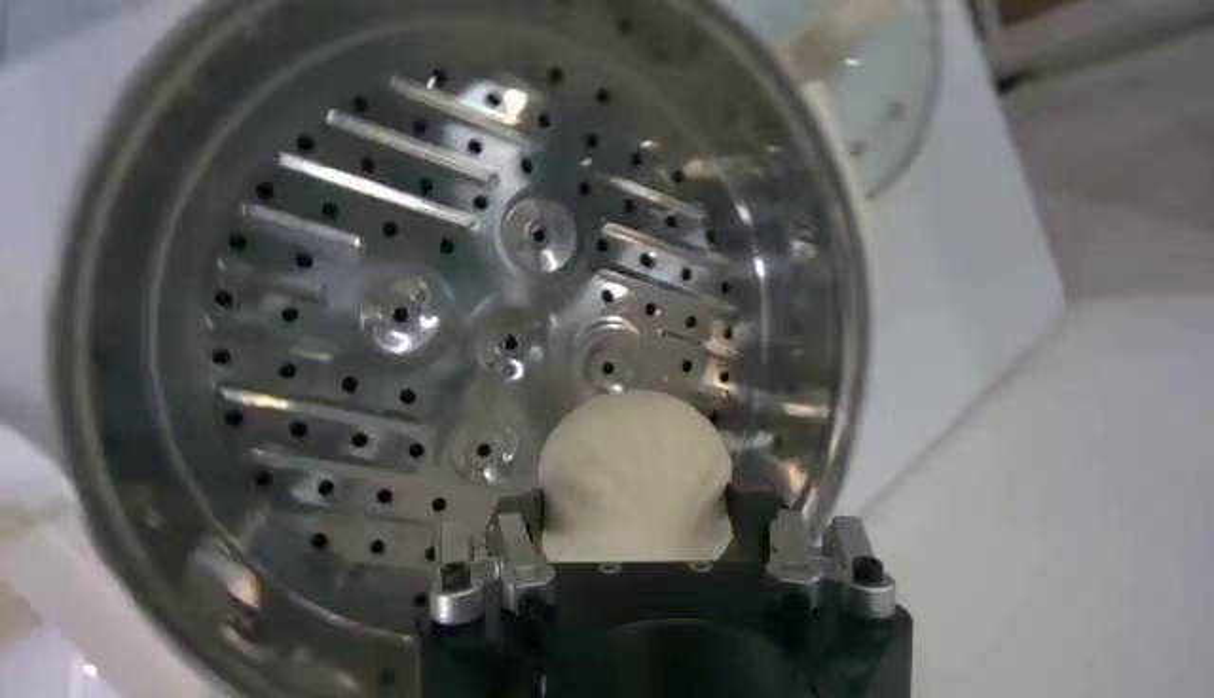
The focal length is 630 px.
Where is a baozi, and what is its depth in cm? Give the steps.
Location: (630, 475)
Opposite edges: (539, 478), (731, 474)
Span in pixels = √((731 - 539)² + (478 - 474)²) = 192 px
Physical span ≈ 7.0 cm
Depth = focal length × physical span / span in pixels = 630 × 7.0 / 192 = 23.0 cm
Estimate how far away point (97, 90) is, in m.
0.342
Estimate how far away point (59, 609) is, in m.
0.198
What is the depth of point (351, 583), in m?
0.276
